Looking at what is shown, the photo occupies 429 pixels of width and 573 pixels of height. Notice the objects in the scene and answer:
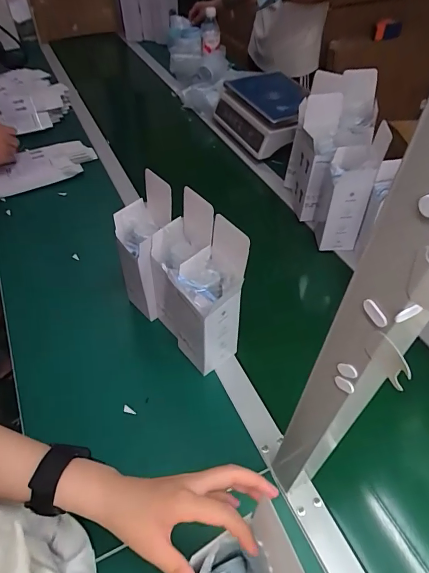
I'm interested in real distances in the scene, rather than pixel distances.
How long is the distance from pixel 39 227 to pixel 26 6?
1.245 m

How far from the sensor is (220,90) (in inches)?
45.11

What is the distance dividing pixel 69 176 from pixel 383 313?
907 mm

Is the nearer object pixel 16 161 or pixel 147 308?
pixel 147 308

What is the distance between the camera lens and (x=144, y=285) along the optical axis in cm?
62.6

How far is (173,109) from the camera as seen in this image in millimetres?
1245

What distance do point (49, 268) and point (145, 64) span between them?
1034 mm

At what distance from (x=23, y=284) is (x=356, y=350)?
0.905m

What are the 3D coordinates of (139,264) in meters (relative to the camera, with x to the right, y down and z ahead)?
(-0.115, -0.034, 0.582)

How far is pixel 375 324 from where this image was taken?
23.3 cm

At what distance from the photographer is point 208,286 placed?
0.529 meters

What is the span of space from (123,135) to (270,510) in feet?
4.293

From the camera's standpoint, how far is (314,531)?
19.21 inches

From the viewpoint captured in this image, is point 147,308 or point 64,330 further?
point 64,330

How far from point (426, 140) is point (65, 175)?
3.058 feet

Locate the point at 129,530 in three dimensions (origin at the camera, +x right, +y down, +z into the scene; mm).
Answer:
(-70, 200, 317)

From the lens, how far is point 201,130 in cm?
125.3

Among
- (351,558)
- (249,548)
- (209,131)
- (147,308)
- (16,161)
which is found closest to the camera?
(249,548)

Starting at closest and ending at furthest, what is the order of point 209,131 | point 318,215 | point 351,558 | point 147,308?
point 351,558
point 147,308
point 318,215
point 209,131

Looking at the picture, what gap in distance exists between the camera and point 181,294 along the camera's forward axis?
20.40 inches

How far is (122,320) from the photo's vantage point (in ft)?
3.253

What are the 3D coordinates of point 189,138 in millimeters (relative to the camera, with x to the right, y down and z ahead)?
(-86, -508, 1311)

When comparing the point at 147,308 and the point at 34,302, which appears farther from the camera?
the point at 34,302
